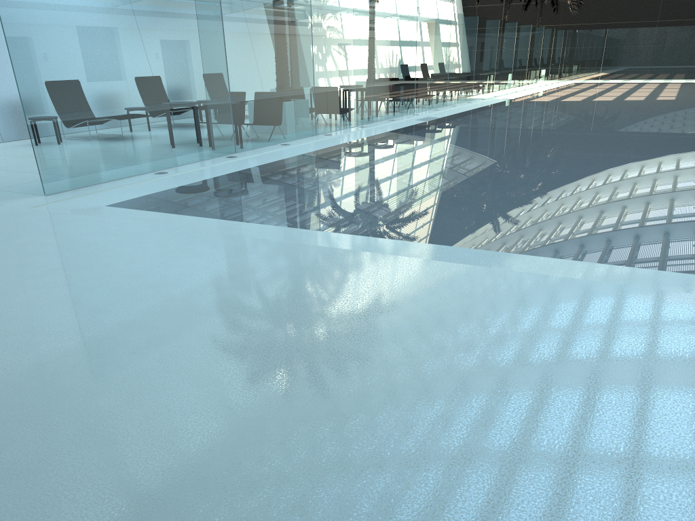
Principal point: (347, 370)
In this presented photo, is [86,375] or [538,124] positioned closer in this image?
[86,375]

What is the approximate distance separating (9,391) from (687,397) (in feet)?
10.9

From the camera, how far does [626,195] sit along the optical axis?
6.96m

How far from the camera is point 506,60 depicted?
24.5 metres

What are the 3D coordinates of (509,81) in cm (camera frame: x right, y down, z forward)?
(698, -1248, 2550)

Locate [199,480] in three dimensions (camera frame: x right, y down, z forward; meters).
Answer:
(-0.58, 0.43, 2.31)

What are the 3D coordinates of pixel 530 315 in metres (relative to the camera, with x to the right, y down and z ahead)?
(1.15, -0.35, 3.72)

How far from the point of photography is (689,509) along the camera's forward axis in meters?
2.11

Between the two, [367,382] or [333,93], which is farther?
[333,93]

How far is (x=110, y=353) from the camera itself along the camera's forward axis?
3.35 metres

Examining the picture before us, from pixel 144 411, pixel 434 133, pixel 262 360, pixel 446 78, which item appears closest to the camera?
pixel 144 411

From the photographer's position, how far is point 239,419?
270cm

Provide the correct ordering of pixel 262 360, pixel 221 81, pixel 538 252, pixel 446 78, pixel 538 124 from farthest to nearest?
1. pixel 446 78
2. pixel 538 124
3. pixel 221 81
4. pixel 538 252
5. pixel 262 360

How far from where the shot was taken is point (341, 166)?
927 centimetres

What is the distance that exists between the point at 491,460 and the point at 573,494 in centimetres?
33

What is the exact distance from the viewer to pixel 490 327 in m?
3.56

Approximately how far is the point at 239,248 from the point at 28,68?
161 inches

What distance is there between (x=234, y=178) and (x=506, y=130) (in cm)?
747

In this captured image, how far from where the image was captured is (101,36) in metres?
7.66

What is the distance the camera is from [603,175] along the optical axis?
8.15 meters

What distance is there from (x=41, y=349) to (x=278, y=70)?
31.0 feet

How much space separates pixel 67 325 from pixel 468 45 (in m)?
20.4

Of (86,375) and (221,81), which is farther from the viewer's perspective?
(221,81)
